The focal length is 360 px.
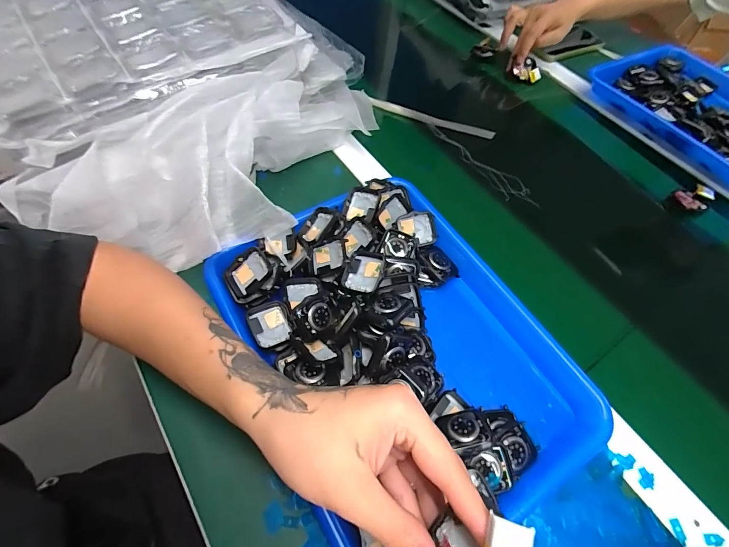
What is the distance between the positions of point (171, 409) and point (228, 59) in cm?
33.3

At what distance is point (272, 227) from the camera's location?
0.358 metres

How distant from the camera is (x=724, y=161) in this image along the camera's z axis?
0.484m

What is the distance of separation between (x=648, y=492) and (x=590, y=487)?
1.93 inches

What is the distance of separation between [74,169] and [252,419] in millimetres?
289

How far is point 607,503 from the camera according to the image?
294 mm

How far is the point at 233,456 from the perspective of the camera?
0.940ft

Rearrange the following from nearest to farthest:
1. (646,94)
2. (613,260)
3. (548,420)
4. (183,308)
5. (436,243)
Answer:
(183,308)
(548,420)
(436,243)
(646,94)
(613,260)

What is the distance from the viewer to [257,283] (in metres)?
0.336

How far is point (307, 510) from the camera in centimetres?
27.6

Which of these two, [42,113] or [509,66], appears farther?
[509,66]

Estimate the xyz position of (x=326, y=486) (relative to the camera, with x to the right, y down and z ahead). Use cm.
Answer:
(-1.9, 10.7, 17.9)

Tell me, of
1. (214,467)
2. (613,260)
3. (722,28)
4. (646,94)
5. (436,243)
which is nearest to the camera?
(214,467)

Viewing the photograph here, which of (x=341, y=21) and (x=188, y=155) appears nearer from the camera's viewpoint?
(x=188, y=155)

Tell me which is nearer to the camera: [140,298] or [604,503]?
[140,298]

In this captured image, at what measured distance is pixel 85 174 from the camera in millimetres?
321

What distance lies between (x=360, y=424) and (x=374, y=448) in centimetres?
1.4

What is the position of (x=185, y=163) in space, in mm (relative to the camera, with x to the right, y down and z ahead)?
(-168, -103, 335)

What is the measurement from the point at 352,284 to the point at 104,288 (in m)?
0.200

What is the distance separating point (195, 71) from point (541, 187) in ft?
4.672

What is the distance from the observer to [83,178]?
0.320 m

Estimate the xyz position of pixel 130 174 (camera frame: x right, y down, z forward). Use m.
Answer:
(-0.216, -0.091, 0.331)

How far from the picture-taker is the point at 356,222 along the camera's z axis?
0.377 meters
